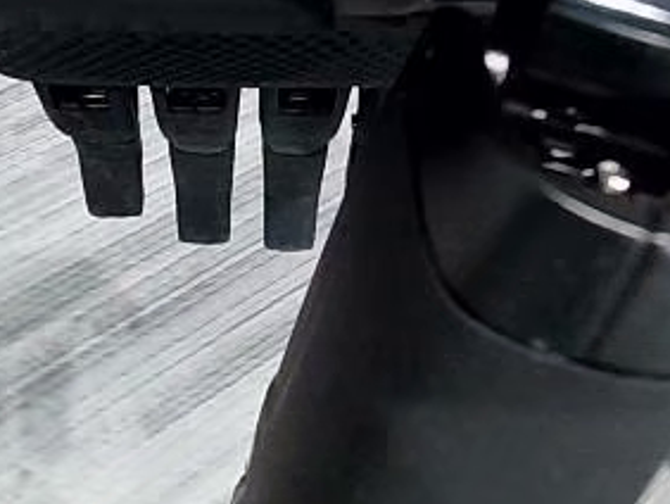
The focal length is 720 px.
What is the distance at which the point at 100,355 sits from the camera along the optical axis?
54.6cm

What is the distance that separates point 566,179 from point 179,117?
9.6 cm

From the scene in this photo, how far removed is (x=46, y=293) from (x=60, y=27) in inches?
19.96

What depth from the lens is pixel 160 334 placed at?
0.567 meters

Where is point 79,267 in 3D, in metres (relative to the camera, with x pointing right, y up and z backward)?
(-0.198, -0.012, -0.542)

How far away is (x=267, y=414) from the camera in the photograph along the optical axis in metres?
0.078

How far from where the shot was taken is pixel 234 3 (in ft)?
0.189

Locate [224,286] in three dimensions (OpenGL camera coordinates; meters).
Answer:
(-0.093, -0.028, -0.594)

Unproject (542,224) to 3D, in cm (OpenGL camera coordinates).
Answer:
(1.5, 0.2, -5.3)

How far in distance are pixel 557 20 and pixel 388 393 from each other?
0.109ft

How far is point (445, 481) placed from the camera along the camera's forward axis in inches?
2.55

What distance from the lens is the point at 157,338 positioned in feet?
1.858

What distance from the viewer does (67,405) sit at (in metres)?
0.533

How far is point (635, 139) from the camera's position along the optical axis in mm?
61

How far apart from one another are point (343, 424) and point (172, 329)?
1.722 feet

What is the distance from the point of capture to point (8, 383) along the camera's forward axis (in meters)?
0.516

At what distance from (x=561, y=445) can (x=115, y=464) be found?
1.772 feet
